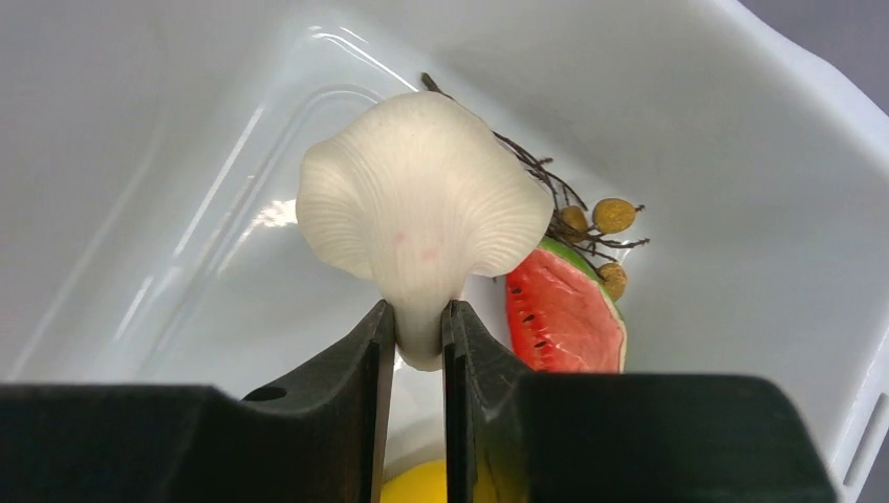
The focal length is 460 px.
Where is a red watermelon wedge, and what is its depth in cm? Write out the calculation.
Position in the image: (563, 314)
Edge pixels: (506, 304), (613, 304)
Size in the image = 613 - 506 = 107 px
Actual size ≈ 5.3 cm
Depth = focal length * actual size / size in the image = 460 * 5.3 / 107 = 22.8 cm
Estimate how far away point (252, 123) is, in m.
0.24
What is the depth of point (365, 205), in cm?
13.8
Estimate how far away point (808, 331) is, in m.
0.19
